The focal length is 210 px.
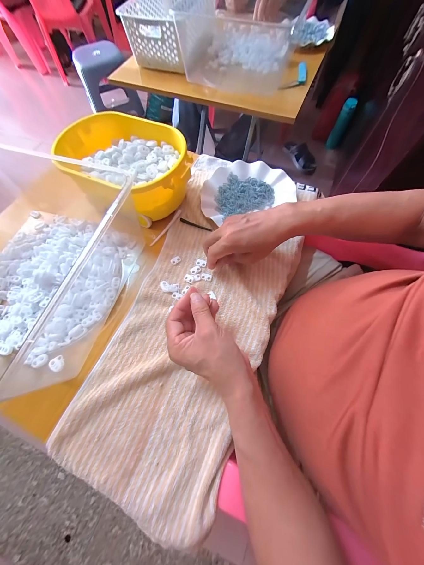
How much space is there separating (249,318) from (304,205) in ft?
0.63

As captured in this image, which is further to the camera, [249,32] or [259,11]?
[259,11]

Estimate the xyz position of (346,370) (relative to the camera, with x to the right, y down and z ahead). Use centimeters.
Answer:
(14.2, 9.3, 21.8)

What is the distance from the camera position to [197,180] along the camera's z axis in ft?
1.50

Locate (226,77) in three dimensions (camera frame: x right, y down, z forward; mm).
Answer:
(42, -602, 607)

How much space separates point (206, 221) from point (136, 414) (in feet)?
1.09

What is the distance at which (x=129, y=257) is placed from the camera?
37.8 cm

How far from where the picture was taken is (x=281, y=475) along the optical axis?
0.21 m

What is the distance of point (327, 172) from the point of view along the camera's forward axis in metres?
1.16

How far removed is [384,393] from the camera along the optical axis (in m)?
0.19

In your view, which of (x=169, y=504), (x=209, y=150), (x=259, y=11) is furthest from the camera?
(x=209, y=150)

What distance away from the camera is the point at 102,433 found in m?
0.28

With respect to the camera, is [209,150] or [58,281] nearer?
[58,281]

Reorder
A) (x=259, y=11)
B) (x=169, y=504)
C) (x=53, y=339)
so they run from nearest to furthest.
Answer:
(x=169, y=504), (x=53, y=339), (x=259, y=11)

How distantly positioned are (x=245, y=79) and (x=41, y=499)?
4.794 feet

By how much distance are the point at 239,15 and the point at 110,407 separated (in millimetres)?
1429

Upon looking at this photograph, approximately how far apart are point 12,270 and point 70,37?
261.1cm

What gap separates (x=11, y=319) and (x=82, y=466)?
0.826ft

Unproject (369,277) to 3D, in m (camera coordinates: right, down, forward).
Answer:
(0.227, -0.007, 0.297)

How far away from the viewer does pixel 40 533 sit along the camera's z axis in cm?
62.0

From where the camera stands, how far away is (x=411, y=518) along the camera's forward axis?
0.14m

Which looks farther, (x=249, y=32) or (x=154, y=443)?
(x=249, y=32)

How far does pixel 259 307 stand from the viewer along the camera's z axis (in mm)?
332
